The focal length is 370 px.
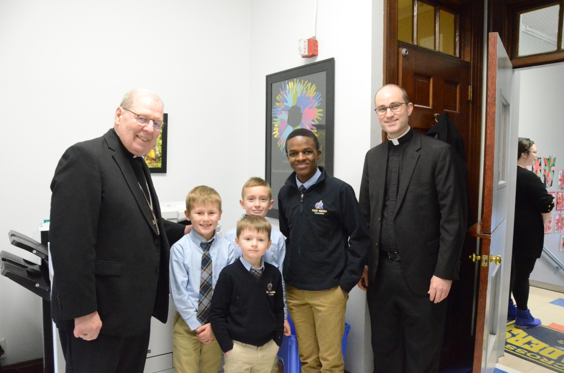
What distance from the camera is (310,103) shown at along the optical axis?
2668 mm

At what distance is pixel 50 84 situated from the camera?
8.25 ft

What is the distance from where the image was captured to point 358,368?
2260 millimetres

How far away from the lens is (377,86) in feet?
7.38

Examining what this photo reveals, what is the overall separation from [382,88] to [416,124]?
23.3 inches

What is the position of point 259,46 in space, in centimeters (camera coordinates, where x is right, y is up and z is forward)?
(-19, 122, 322)

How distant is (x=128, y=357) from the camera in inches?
58.3

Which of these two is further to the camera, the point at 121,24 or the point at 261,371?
the point at 121,24

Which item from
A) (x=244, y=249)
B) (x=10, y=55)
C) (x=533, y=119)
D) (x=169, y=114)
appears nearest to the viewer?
(x=244, y=249)

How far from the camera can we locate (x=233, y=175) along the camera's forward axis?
3.30 m

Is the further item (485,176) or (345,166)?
(345,166)

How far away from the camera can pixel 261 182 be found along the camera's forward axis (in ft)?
6.81

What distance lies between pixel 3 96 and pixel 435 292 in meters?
2.79

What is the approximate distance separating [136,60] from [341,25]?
60.7 inches

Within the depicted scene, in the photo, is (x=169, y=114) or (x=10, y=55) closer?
(x=10, y=55)

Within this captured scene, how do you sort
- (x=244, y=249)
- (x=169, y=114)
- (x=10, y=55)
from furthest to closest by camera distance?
(x=169, y=114), (x=10, y=55), (x=244, y=249)

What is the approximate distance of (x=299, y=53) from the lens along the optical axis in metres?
2.75

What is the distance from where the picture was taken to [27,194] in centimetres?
247

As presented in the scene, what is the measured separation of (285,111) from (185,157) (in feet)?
2.93

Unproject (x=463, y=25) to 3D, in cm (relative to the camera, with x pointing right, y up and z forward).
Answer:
(134, 118, 274)

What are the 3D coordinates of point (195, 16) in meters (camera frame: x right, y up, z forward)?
(-0.71, 1.40, 3.06)

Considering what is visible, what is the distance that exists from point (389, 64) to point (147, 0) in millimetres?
1908

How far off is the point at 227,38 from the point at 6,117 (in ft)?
5.78
